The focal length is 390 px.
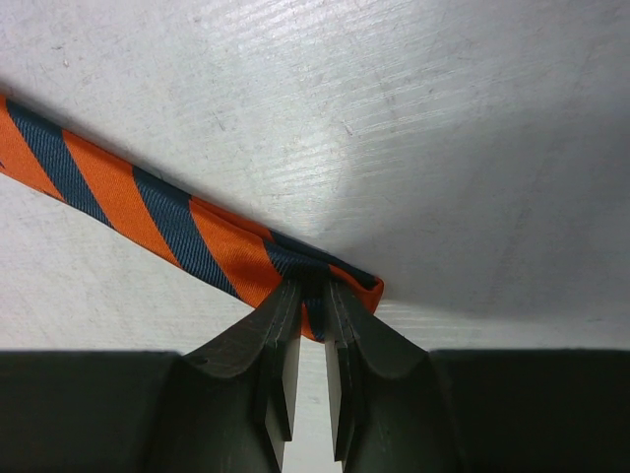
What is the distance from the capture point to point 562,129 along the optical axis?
0.101m

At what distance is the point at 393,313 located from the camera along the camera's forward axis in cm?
15.1

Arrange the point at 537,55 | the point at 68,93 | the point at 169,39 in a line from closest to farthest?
the point at 537,55, the point at 169,39, the point at 68,93

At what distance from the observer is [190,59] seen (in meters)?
0.125

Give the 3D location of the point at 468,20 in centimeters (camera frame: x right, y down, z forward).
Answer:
(3.9, -5.4, 9.6)

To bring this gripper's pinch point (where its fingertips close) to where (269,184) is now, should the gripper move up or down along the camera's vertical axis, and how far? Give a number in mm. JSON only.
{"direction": "up", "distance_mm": 37}

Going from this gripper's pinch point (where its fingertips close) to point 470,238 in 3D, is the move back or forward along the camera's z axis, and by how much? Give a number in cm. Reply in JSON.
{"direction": "back", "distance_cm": 2.4}

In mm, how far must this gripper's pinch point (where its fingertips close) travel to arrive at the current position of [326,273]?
11

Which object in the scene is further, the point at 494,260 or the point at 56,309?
the point at 56,309

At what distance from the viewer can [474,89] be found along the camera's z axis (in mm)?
103

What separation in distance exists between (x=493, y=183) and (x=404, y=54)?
0.045 metres

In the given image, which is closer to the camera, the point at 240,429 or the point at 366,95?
the point at 240,429

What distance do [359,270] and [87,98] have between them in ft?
0.403

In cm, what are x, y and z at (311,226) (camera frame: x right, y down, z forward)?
(-0.1, -0.3, 14.3)

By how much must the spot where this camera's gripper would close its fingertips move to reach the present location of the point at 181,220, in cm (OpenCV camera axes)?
(-4.9, -2.5, 0.3)

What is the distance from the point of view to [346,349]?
0.080 m

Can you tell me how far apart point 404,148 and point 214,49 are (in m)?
0.067

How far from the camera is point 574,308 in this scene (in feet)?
0.412

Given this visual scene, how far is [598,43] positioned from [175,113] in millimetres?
125

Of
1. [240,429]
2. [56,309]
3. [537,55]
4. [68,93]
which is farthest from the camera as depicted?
[56,309]

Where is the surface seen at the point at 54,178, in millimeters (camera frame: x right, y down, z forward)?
(-110, -24, 164)

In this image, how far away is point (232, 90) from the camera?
0.412 ft

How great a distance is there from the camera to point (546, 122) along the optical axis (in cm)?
10.1

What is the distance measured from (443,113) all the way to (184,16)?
0.084m

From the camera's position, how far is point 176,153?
146 millimetres

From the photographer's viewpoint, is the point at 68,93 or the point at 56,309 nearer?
the point at 68,93

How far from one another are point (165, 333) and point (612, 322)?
0.200m
